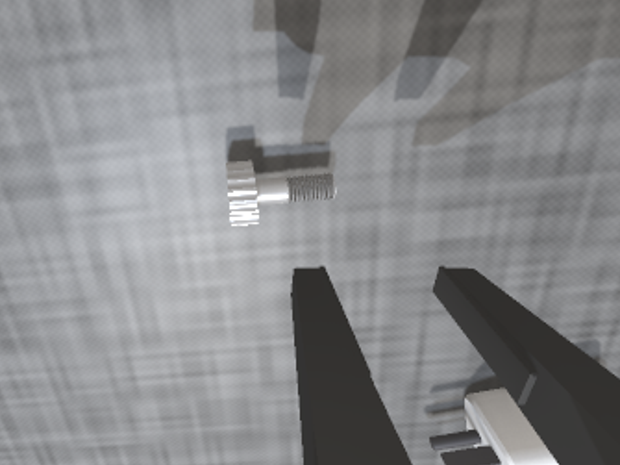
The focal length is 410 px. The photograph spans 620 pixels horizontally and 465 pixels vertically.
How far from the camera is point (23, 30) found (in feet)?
0.300

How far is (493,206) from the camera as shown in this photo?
15.4cm

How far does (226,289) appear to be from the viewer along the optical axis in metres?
0.152

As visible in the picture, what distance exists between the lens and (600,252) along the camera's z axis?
17.3 cm

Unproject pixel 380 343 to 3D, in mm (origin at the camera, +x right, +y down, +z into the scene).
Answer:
(23, 41, 179)

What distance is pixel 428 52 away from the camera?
0.122 meters

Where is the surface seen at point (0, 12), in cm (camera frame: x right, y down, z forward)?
(-8.2, -5.9, 8.8)

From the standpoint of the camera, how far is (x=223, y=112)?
117mm

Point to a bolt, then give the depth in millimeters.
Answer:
(271,191), 120 millimeters

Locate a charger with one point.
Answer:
[506, 451]

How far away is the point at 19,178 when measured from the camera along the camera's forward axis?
0.113 m

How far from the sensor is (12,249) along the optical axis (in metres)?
0.125
